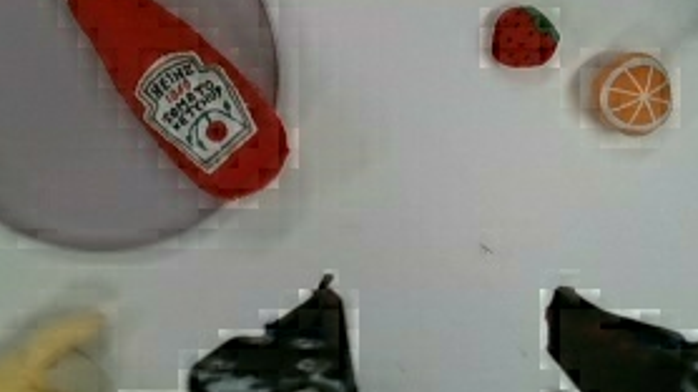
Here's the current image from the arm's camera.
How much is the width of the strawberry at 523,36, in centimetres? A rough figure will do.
I'd estimate 4 centimetres.
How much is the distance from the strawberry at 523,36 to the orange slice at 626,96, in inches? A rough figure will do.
Estimated: 3 inches.
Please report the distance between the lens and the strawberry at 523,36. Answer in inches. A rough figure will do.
21 inches from the camera.
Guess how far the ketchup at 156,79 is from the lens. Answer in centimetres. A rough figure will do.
47 centimetres or so.
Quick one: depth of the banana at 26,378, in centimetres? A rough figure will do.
About 52 centimetres from the camera.
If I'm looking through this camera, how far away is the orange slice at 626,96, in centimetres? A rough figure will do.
It's roughly 53 centimetres from the lens.
